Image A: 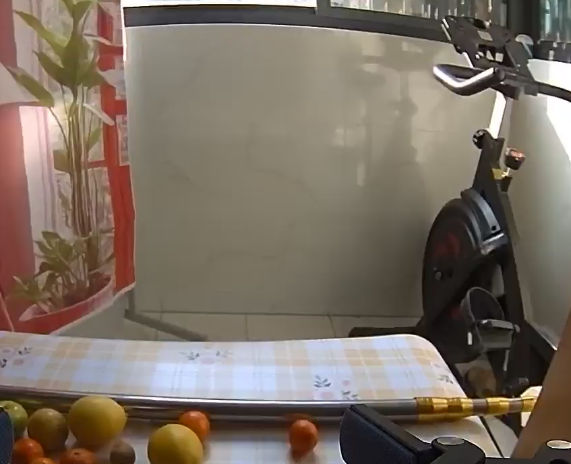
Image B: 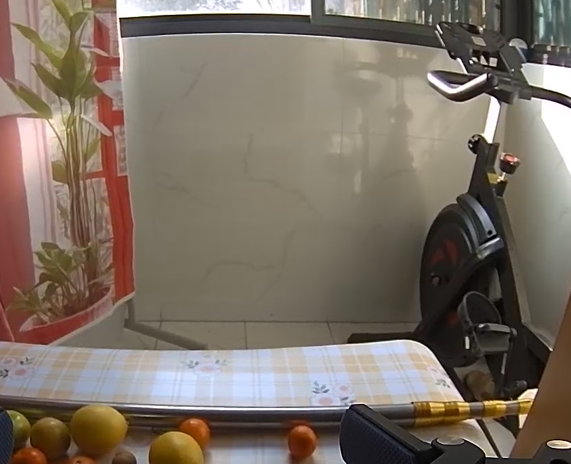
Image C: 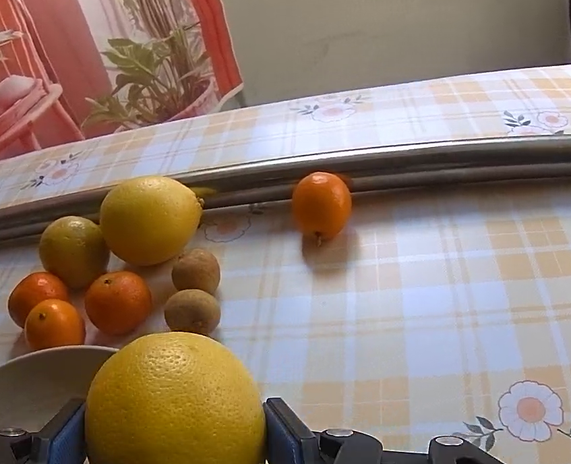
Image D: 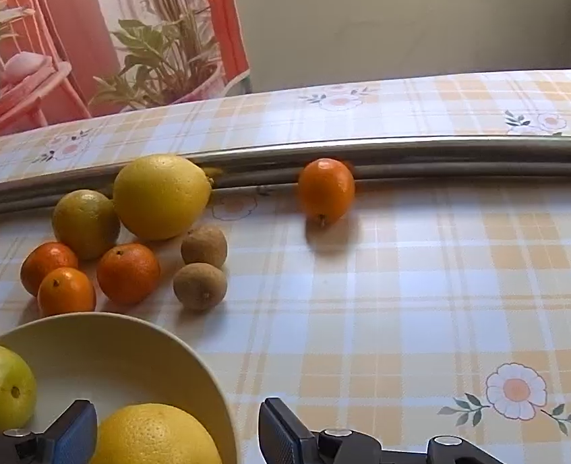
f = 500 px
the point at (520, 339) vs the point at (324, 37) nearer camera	The point at (520, 339)
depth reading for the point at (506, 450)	0.19 metres
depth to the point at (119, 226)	0.33 metres
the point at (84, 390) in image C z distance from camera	0.23 metres
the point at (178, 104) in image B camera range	1.50 metres
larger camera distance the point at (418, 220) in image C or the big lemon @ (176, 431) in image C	The point at (418, 220) in image C
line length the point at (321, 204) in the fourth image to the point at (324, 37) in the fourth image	1.18 metres
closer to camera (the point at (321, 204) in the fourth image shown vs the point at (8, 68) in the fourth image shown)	The point at (321, 204) in the fourth image shown
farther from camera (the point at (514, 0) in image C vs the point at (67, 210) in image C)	The point at (514, 0) in image C
